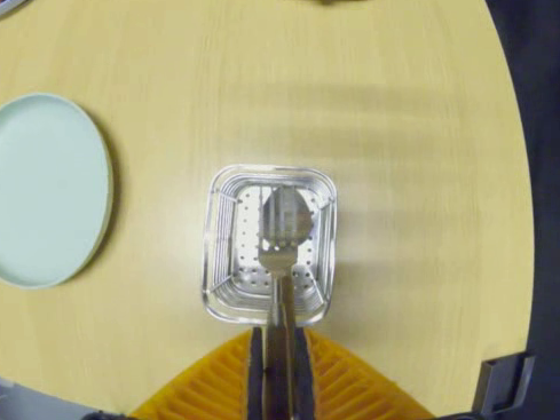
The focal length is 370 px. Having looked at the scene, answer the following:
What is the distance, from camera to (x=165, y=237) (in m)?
0.306

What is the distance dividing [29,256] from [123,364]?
14.9cm

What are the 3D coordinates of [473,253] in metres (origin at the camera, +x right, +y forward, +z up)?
(0.172, 0.297, -0.049)

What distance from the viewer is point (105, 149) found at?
0.288m

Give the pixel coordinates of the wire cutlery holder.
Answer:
(228,236)

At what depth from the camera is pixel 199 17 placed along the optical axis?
0.321 metres

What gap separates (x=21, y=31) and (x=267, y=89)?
34.1cm

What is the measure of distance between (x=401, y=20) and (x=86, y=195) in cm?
36.5

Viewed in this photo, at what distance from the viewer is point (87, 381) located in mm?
292

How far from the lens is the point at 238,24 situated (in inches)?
12.58

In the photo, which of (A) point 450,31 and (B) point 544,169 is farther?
(B) point 544,169

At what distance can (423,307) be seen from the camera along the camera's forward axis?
0.965 ft

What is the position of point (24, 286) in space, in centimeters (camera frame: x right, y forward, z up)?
(-23.9, 27.9, -9.0)

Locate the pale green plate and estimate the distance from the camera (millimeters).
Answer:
[36, 190], 305 millimeters

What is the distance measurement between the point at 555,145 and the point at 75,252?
864 mm

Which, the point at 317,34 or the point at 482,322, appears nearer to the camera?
the point at 482,322

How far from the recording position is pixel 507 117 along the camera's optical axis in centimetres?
30.3

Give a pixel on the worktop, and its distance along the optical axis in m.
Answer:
(276, 74), 0.316 m

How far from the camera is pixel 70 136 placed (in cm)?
30.5

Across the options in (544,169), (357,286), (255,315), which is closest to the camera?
(255,315)
